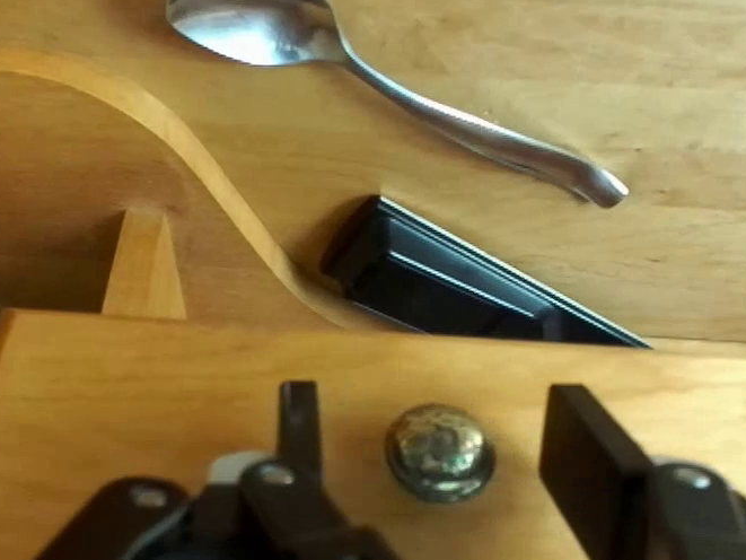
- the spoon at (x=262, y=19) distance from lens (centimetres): 28
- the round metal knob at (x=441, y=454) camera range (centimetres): 16
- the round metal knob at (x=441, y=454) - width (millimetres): 21
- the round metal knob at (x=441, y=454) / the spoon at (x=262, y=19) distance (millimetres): 182
